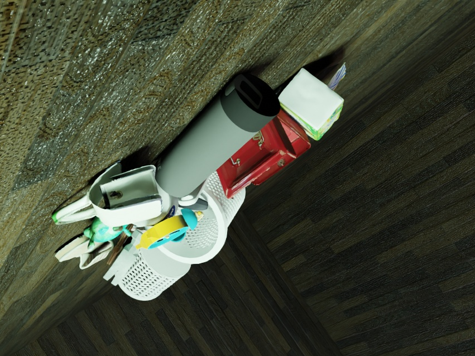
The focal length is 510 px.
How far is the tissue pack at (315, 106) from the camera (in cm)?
103.5
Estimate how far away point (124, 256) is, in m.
1.216
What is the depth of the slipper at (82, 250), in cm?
116.8
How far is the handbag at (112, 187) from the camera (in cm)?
82.0
